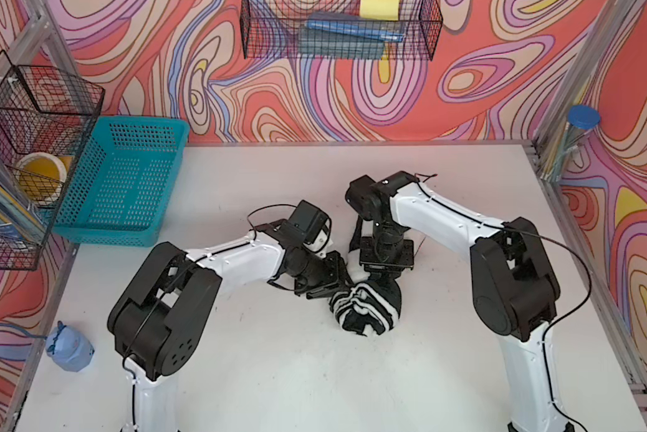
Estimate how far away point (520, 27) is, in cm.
101.3
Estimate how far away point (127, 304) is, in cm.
52.5
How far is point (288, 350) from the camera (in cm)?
88.7
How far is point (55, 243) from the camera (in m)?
1.030
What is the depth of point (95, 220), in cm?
107.5
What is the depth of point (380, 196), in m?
0.733
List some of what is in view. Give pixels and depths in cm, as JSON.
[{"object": "blue pen in basket", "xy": [339, 27], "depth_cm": 89.4}, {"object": "yellow white cup", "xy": [42, 179], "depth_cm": 71.6}, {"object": "yellow sticky note pad", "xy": [378, 1], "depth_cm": 90.9}, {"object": "teal plastic basket", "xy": [119, 191], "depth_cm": 112.9}, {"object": "blue cap tube on frame", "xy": [581, 120], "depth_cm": 103.7}]
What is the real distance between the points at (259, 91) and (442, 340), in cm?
70.2
